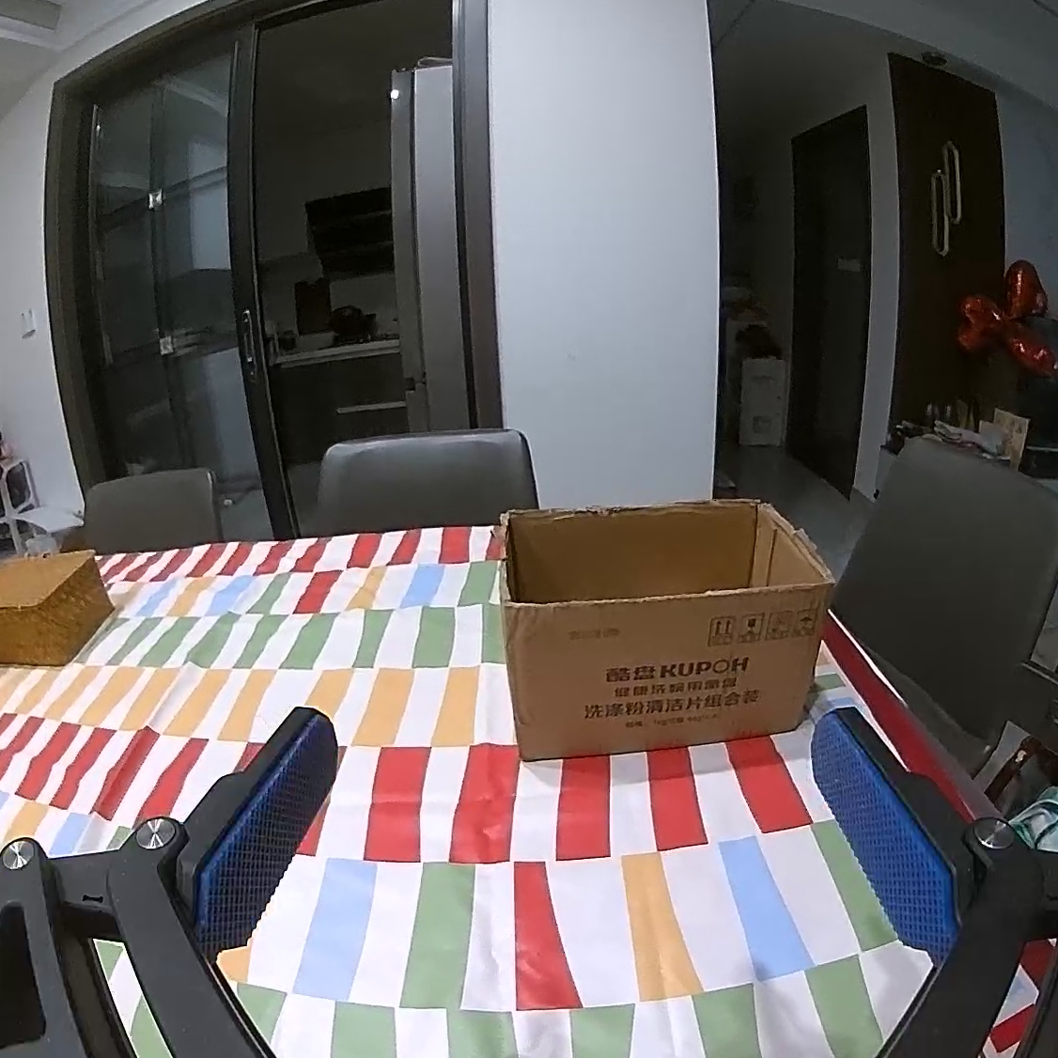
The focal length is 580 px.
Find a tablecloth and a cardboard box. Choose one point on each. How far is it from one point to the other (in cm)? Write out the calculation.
Tablecloth: pixel (488, 925), depth ≈ 30.1 cm
Cardboard box: pixel (657, 633), depth ≈ 37.9 cm
Gap in the image plane ≈ 20.7 cm
Depth gap = 37.9 - 30.1 = 7.8 cm
Straight-line distance = √(gap in the image plane² + depth gap²) = √(20.7² + 7.8²) = 22.1 cm
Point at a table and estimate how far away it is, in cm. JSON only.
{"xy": [431, 859], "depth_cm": 34.6}
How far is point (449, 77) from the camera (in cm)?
121.9
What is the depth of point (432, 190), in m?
1.385
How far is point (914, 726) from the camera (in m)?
0.427
